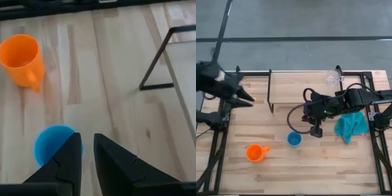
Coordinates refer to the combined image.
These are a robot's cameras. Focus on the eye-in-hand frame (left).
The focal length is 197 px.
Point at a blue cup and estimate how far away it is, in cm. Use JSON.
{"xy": [50, 144], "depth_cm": 37.1}
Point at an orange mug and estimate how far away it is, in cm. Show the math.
Pixel: (20, 57)
Opposite edges: (14, 35), (27, 87)
Size in pixels = √((27 - 14)² + (87 - 35)²) = 54 px
True size ≈ 11.5 cm
Depth = focal length · true size / size in pixels = 197 · 11.5 / 54 = 42.0 cm
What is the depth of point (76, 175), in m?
0.06
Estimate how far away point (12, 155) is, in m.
0.41
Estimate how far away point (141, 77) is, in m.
0.46
